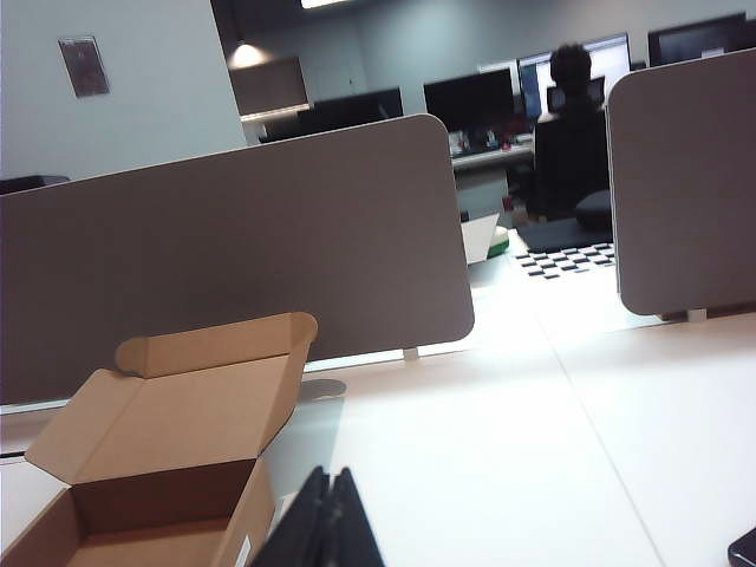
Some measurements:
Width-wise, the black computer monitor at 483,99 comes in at 35 centimetres.
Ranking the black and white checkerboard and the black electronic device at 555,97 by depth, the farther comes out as the black electronic device.
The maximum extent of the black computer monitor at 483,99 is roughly 62 centimetres.
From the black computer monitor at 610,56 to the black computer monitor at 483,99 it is 87 centimetres.
